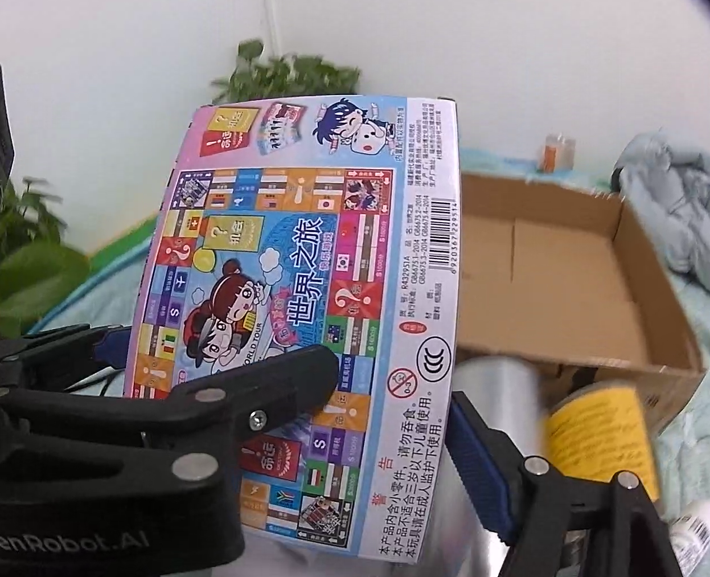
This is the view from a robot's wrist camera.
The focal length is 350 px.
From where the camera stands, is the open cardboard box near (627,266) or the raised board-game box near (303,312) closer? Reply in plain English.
Of the open cardboard box near (627,266) and the raised board-game box near (303,312), the shallower in depth is the raised board-game box.
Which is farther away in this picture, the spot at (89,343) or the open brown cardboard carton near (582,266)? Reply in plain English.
Comparing how far the spot at (89,343) and the open brown cardboard carton near (582,266) are from the camera, the farther is the open brown cardboard carton near (582,266).
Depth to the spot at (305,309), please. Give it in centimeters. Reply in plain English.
From the viewpoint of this photo, the spot at (305,309) is 12.3 centimeters away.
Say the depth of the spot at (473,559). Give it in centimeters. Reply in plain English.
Measured from the camera, the spot at (473,559) is 11.5 centimeters away.
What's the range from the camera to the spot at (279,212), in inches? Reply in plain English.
The estimated depth of the spot at (279,212) from the camera is 5.2 inches.
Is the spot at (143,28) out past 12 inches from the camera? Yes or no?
Yes
